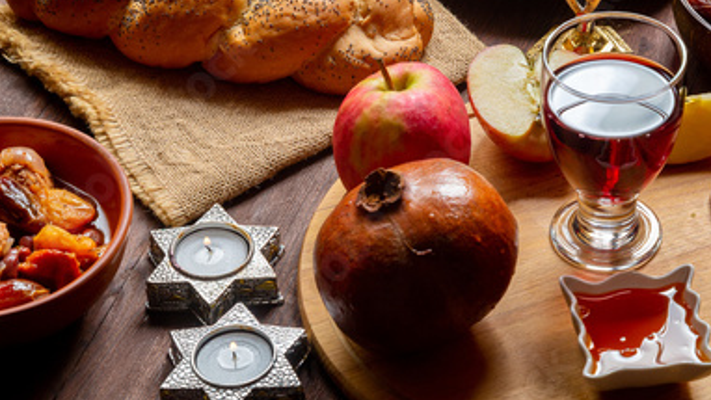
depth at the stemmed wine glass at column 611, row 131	665 millimetres
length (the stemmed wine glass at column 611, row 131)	120 millimetres
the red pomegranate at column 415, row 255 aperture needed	88 millimetres
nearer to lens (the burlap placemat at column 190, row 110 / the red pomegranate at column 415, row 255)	The red pomegranate
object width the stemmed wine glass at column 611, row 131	60 millimetres
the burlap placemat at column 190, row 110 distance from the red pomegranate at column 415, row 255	256 millimetres
